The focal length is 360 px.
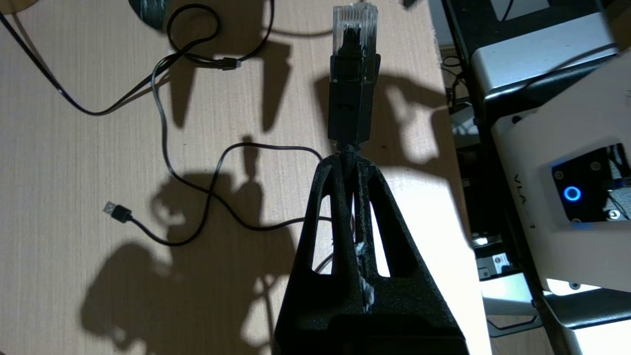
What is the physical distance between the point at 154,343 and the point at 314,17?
0.43 m

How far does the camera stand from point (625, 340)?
0.35m

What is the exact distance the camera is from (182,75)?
451mm

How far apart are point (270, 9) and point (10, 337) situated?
48.8 cm

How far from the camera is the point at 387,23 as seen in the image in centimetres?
43.4

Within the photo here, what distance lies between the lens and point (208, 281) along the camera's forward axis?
0.40 meters

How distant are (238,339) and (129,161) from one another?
24.8cm

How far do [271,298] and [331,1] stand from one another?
1.212 ft

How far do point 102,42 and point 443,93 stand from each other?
43.9cm

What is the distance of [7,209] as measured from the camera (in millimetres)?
435

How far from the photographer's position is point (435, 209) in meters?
0.39

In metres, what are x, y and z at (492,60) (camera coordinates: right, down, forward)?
(0.197, -0.130, 0.401)

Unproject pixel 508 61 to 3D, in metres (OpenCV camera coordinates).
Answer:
(0.213, -0.128, 0.398)

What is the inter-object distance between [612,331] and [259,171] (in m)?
0.40

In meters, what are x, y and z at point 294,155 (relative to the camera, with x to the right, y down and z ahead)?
(-0.025, -0.025, 0.421)

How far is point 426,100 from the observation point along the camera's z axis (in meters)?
0.41

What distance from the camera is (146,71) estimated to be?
460 mm

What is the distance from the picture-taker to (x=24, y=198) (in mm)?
437
